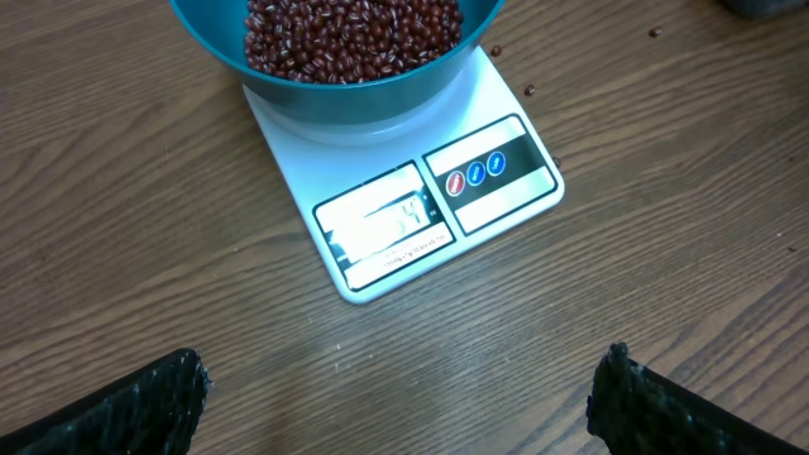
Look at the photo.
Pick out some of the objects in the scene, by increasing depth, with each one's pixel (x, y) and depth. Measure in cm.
teal bowl: [218, 25]; 21.1 cm
white digital kitchen scale: [386, 204]; 24.2 cm

